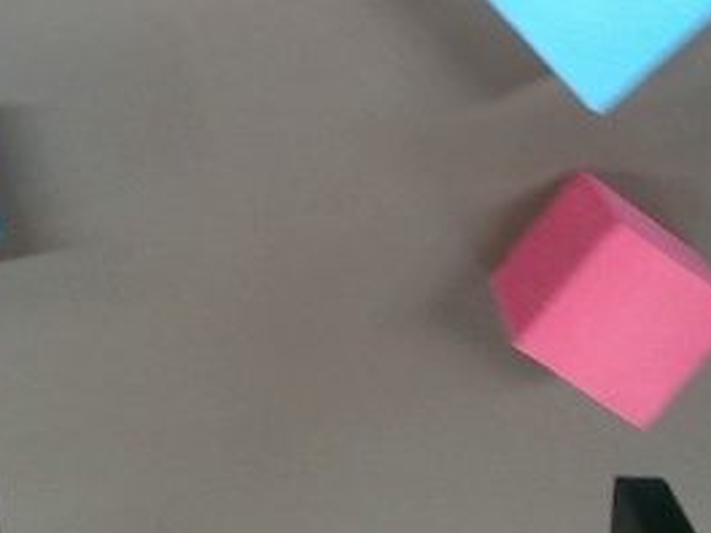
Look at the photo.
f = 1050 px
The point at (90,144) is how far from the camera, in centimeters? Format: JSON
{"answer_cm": 40.7}
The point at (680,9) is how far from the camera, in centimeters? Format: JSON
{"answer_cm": 33.1}
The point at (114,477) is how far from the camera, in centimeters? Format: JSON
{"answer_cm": 46.9}
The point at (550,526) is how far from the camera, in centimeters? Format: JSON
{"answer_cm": 48.7}
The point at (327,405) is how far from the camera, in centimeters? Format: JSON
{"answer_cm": 45.7}
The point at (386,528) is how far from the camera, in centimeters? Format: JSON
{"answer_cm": 48.4}
